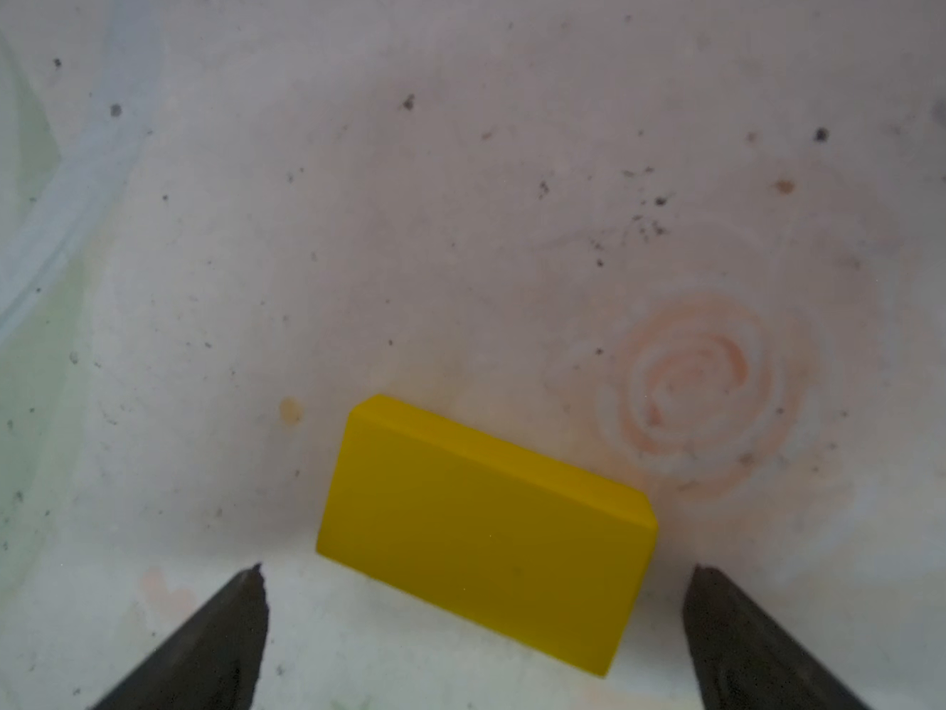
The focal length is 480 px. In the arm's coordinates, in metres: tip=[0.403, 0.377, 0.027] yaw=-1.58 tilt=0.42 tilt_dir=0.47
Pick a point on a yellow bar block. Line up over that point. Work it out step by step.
Yellow bar block: at (484, 531)
Going straight down, the gripper lands at: (471, 597)
Gap right in the picture ≈ 0.003 m
Gap up in the picture ≈ 0.014 m
Picture right, in the arm's axes = (cos(yaw), sin(yaw)) = (cos(-1.58), sin(-1.58)) = (-0.009, -1.000)
Picture up, in the arm's axes = (-sin(yaw), cos(yaw)) = (1.000, -0.009)
Move = gap right × picture right + gap up × picture up = 0.003 × (-0.009, -1.000) + 0.014 × (1.000, -0.009) = (0.014, -0.003) m
Goal = tip + move = (0.403, 0.377) + (0.014, -0.003) = (0.417, 0.374) m
Distance to move = √(0.014² + (-0.003)²) = 0.014 m
Lined up to begin with (within 0.02 m)? 0.014 < 0.02, so yes
